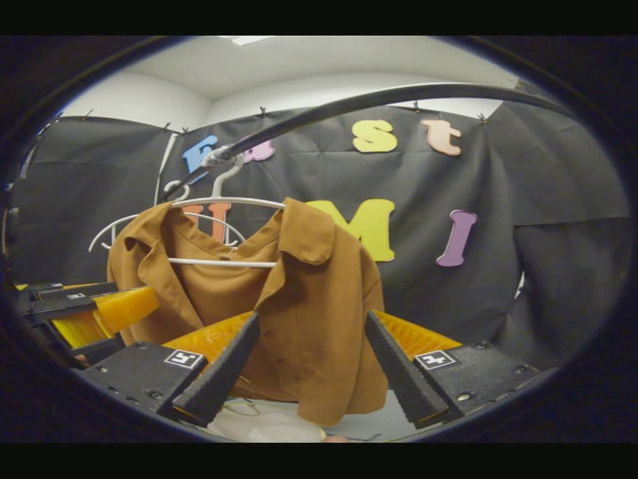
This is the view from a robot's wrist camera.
Camera distance of the brown collared shirt @ (x=312, y=293)? [inches] about 10 in
Given the surface at (x=383, y=263) and the surface at (x=236, y=291), return the one farther from the camera. the surface at (x=383, y=263)
